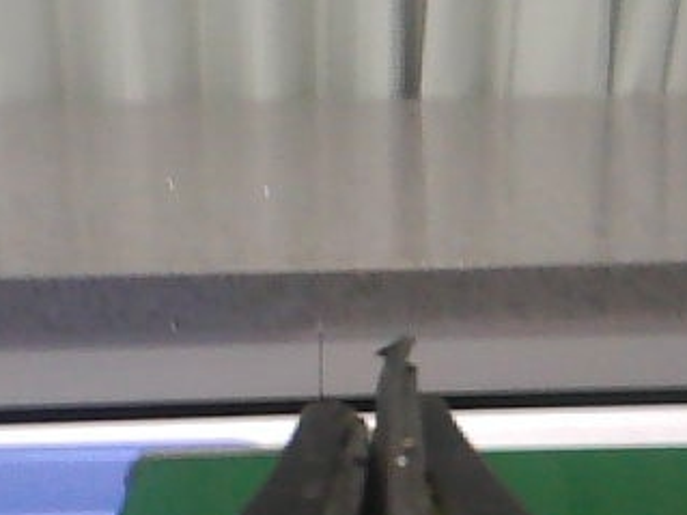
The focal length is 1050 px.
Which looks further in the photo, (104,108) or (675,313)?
(104,108)

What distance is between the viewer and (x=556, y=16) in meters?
1.18

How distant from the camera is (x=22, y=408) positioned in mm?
636

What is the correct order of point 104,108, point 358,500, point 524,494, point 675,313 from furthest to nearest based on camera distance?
point 104,108, point 675,313, point 524,494, point 358,500

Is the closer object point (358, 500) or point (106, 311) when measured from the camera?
point (358, 500)

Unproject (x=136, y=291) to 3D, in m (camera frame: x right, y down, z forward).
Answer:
(-0.118, 0.020, 0.607)

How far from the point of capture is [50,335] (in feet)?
2.03

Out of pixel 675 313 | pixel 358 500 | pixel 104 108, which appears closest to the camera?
pixel 358 500

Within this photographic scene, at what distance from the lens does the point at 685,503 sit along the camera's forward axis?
0.41 meters

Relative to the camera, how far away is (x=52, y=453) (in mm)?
534

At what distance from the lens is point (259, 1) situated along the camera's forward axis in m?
1.15

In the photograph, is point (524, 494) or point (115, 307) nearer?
point (524, 494)

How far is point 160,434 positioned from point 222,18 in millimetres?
696

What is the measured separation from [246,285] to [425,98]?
651 millimetres

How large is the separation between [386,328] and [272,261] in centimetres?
7.8

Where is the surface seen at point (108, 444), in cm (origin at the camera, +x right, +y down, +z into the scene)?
(-11.8, 9.4, 54.0)

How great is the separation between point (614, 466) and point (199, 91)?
2.932 ft

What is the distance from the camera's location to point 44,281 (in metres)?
0.60

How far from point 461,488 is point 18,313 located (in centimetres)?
55.4

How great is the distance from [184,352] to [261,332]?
4.7 cm

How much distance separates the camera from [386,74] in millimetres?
1192

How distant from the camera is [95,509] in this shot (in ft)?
1.73

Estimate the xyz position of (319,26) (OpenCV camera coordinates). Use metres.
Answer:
(-0.027, -0.263, 1.199)
